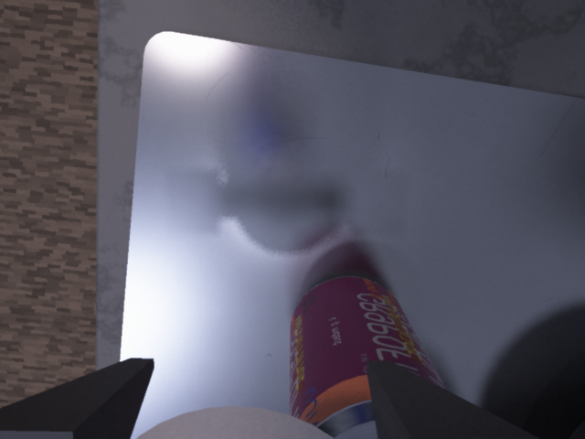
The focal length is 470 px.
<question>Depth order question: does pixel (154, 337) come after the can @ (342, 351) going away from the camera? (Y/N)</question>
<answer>Y.</answer>
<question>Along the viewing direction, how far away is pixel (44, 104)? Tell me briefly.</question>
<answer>I'd say 0.913 m.</answer>
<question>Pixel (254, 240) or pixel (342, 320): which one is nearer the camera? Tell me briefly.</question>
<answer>pixel (342, 320)</answer>
